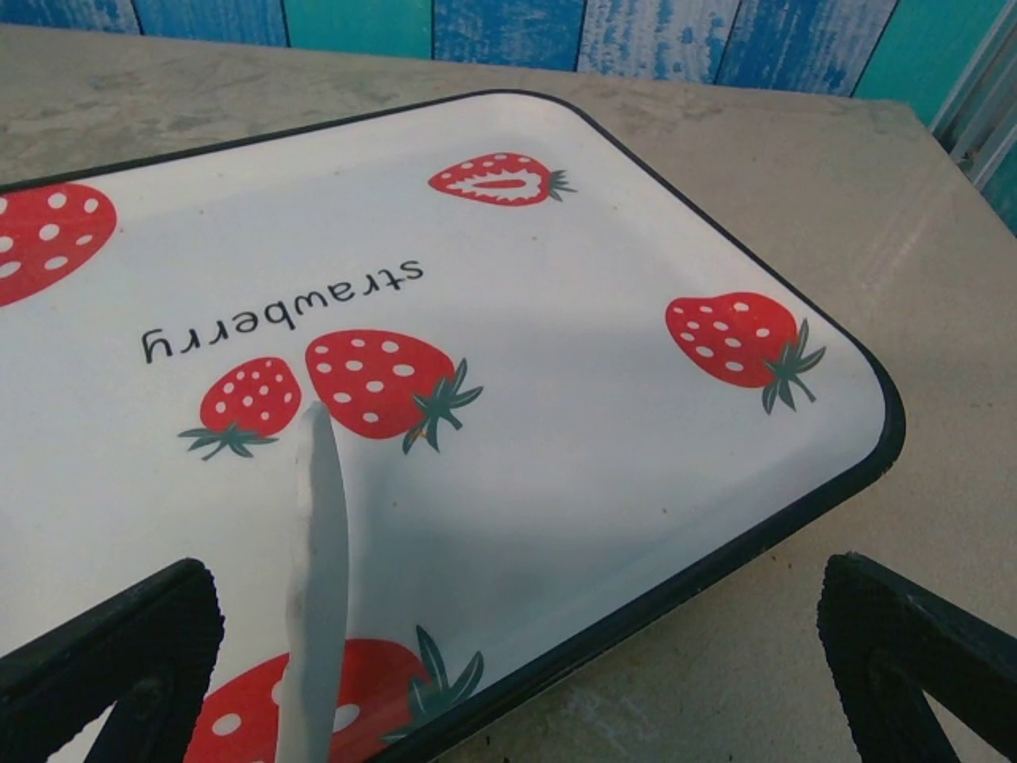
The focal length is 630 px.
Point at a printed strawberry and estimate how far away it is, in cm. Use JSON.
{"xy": [742, 337], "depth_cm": 24.4}
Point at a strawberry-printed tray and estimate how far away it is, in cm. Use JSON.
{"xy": [588, 404], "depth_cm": 21.9}
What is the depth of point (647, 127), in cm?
35.7
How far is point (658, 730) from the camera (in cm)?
15.6
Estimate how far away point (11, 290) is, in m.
0.233
